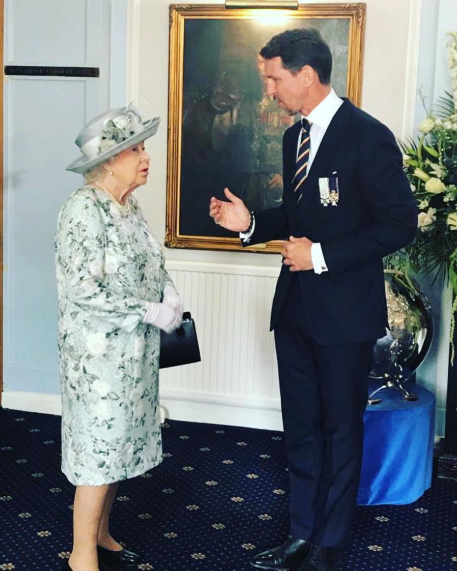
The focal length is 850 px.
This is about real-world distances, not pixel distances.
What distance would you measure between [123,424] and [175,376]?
217cm

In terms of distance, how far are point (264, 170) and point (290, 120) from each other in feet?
0.98

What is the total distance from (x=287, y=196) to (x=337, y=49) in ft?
5.50

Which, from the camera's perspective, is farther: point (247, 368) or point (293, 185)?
point (247, 368)

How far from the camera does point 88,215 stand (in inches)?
103

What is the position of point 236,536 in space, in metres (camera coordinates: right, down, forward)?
(0.03, 0.98, 3.34)

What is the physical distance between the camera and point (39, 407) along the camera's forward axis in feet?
16.2

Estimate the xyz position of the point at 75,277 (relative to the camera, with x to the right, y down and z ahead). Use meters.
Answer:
(-0.46, -0.02, 2.59)

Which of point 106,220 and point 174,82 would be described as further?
point 174,82

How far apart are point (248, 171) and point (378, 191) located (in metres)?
1.96

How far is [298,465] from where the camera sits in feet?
10.0

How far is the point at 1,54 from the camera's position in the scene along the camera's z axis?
4.77m

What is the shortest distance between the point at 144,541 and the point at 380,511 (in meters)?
1.06

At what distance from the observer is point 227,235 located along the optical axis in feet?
15.5

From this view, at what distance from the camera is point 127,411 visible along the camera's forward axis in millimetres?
2718

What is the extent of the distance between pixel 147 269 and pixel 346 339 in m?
0.70

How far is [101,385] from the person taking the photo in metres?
2.66

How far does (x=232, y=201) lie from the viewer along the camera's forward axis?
309cm

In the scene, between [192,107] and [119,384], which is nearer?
[119,384]

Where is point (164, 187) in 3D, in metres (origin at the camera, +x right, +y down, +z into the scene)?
(-0.36, -0.55, 4.81)

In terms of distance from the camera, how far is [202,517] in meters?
3.50
